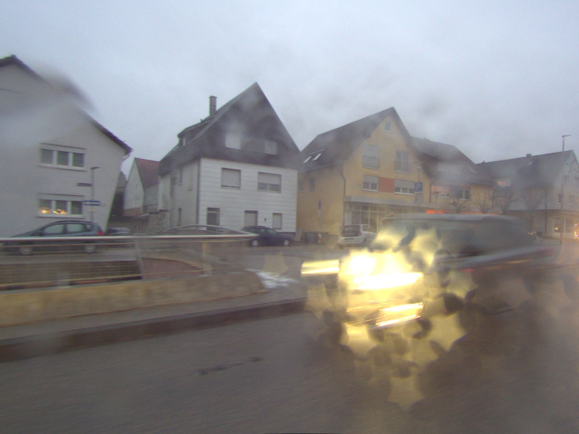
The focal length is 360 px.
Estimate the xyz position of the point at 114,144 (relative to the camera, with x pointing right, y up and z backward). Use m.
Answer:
(-11.10, 4.41, -23.18)

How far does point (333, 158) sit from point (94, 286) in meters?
23.8

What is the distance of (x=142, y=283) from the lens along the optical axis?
44.2 ft

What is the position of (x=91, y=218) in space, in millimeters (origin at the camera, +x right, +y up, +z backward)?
(-12184, -123, -22525)

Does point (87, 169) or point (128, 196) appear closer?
point (87, 169)

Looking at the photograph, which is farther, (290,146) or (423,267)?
(290,146)

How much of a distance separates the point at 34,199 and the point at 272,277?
19.5m

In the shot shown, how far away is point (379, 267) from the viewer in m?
4.69

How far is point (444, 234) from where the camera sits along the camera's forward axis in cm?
651

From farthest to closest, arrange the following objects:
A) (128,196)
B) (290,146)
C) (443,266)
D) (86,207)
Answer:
(128,196), (290,146), (86,207), (443,266)

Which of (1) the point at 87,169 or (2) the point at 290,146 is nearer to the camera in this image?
(1) the point at 87,169

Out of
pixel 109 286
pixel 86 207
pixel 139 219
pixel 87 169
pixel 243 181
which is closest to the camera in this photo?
pixel 109 286

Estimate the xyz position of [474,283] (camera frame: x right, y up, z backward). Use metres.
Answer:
(2.41, -0.83, -4.53)

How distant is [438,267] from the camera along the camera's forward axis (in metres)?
4.32

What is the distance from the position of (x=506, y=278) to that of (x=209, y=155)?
81.7ft

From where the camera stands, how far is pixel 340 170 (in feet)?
106

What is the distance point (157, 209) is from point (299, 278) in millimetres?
29178

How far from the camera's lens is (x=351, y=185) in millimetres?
32748

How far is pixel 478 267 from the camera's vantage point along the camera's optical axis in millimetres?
4467

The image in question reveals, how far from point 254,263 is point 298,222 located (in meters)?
29.0

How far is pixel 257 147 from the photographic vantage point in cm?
2947

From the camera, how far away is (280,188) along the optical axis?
30.7 metres

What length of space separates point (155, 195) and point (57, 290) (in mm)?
29035
